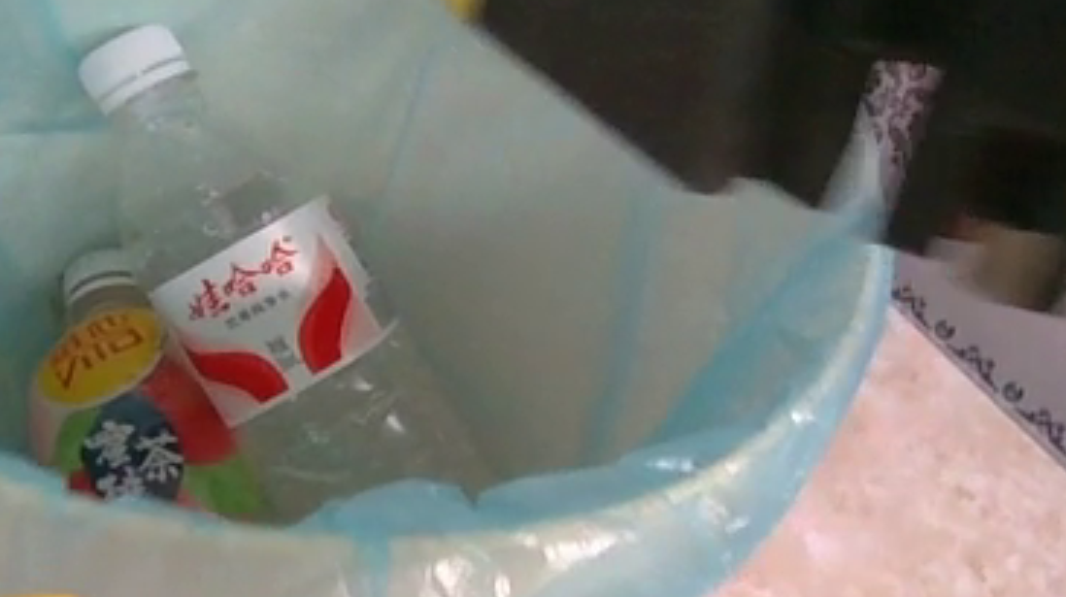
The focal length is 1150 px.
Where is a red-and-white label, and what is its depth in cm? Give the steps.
Location: (272, 313)
Opposite edges: (190, 362), (360, 265)
Size in the image = sqrt((360 - 190)^2 + (362 - 265)^2) = 196 px
Actual size ≈ 5.9 cm
Depth = focal length * actual size / size in the image = 1150 * 5.9 / 196 = 34.6 cm
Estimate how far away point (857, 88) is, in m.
0.119
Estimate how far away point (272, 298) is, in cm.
34.7
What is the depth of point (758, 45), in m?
0.117
